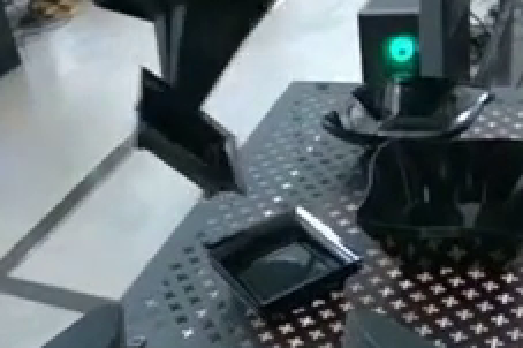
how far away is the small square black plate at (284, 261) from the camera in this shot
The small square black plate at (284, 261) sits about 15.4 in away.
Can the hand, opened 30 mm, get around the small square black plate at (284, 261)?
Nope.
